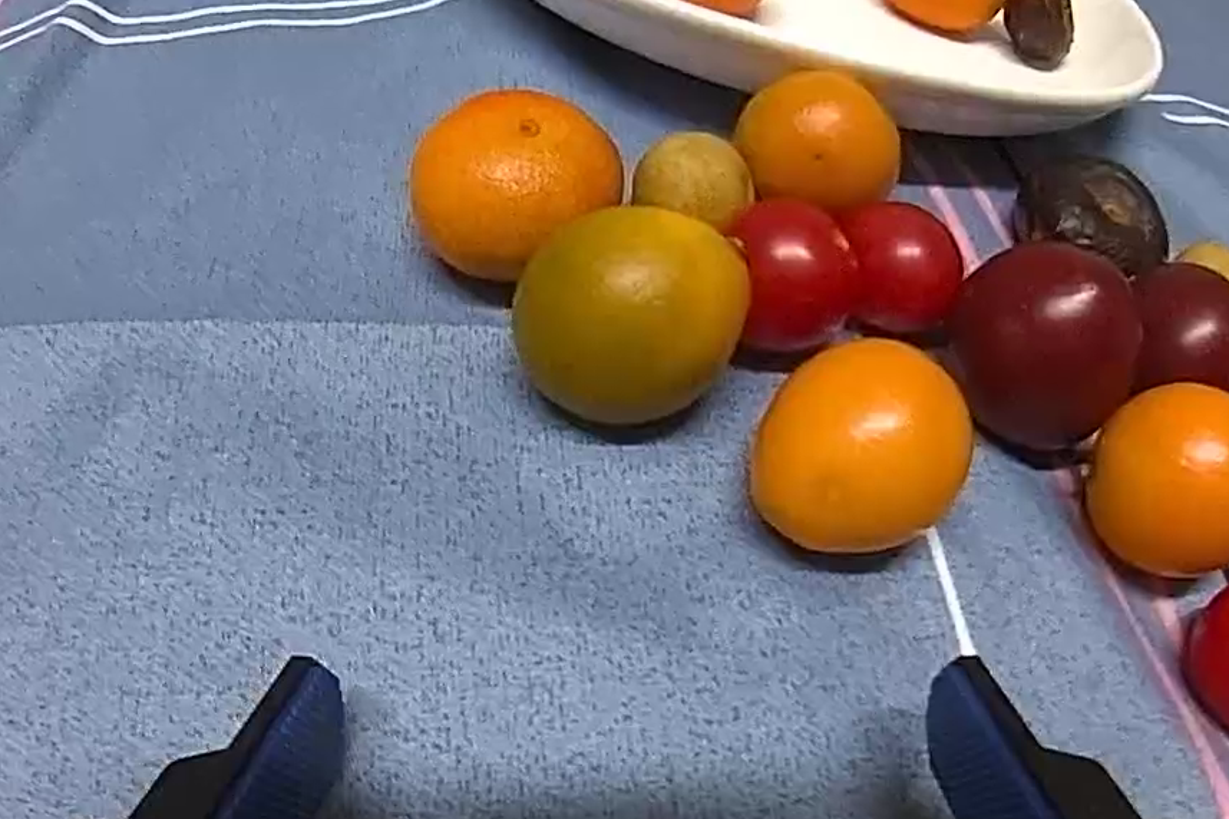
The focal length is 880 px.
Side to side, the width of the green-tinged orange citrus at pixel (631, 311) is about 0.038 m.
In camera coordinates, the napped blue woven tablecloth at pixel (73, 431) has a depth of 0.144 m.
